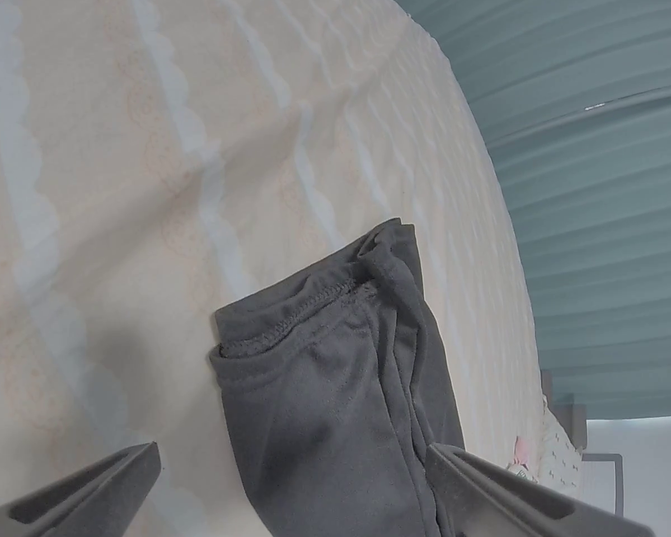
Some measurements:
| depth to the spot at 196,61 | 13.6 cm |
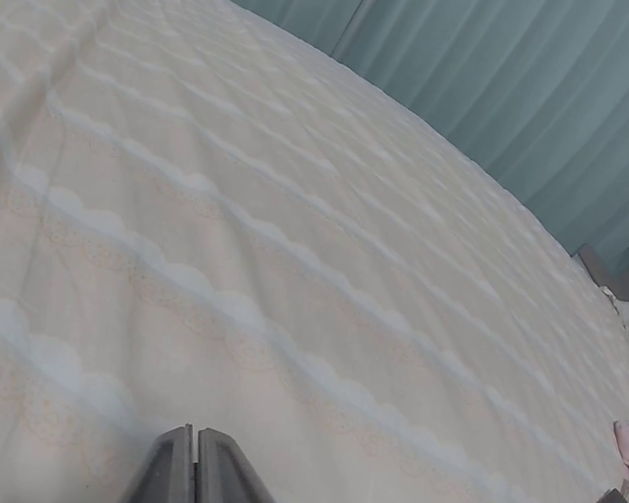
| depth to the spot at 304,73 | 61.5 cm |
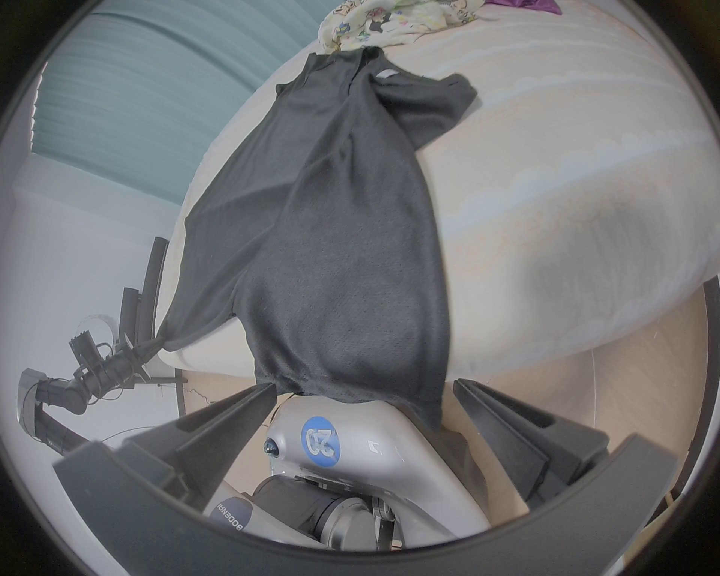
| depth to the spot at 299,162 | 16.5 cm |
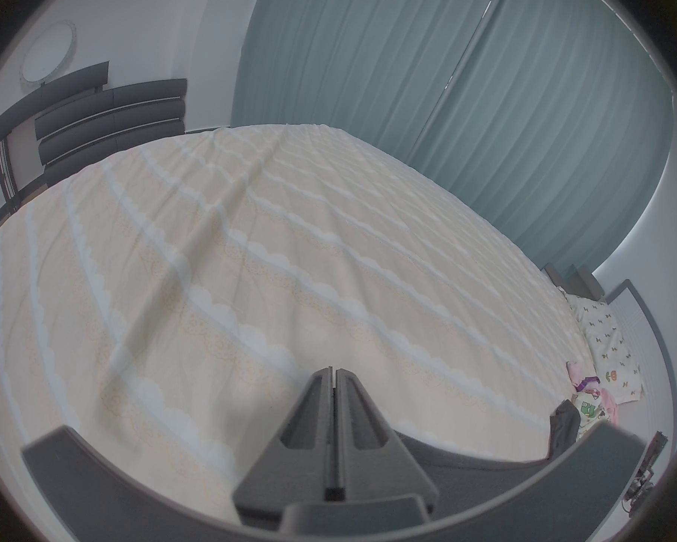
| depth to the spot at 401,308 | 20.9 cm |
